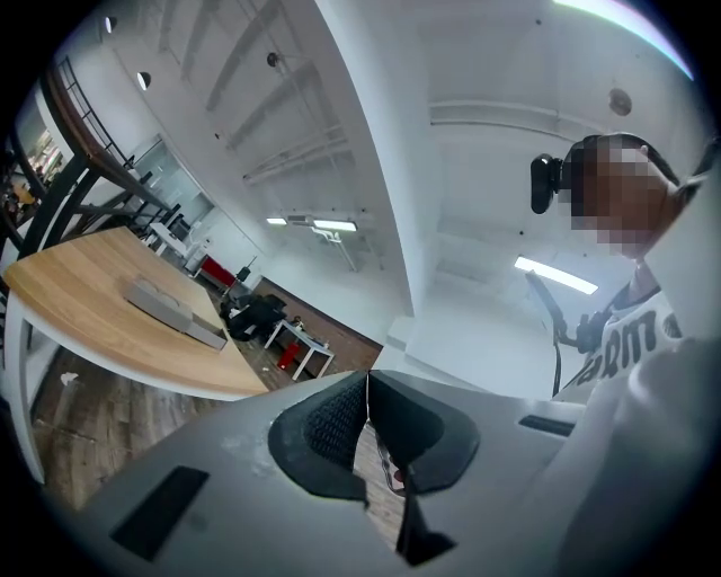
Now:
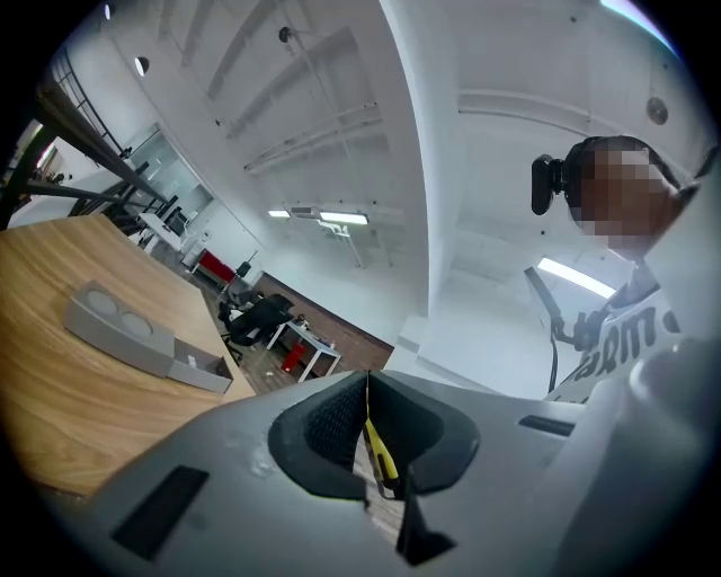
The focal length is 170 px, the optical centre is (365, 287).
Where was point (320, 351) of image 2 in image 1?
[313, 349]
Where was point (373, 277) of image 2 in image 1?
[365, 280]
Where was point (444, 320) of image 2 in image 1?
[430, 320]
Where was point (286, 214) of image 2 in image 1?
[283, 222]
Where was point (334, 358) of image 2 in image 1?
[327, 357]
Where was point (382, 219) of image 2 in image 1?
[371, 225]
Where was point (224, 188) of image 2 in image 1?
[225, 197]
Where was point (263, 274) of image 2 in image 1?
[262, 279]
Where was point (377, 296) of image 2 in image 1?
[369, 298]
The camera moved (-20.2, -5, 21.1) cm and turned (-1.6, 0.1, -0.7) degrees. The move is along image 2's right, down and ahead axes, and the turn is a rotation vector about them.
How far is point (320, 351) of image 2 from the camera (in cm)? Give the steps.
In image 1: (313, 349)
Lens distortion: small
With the camera's turn undone = (313, 349) rotated by (1.6, -0.1, 0.7) degrees = (312, 343)
Parallax in x = 312 − 320 = -8 px, too small to triangulate
Depth ≈ 273.3 cm
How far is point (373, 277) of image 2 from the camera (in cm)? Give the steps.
In image 1: (365, 280)
Lens distortion: small
With the camera's turn undone = (365, 280) rotated by (1.6, -0.1, 0.7) degrees = (365, 275)
Parallax in x = 365 − 373 = -8 px, too small to triangulate
Depth ≈ 401.1 cm
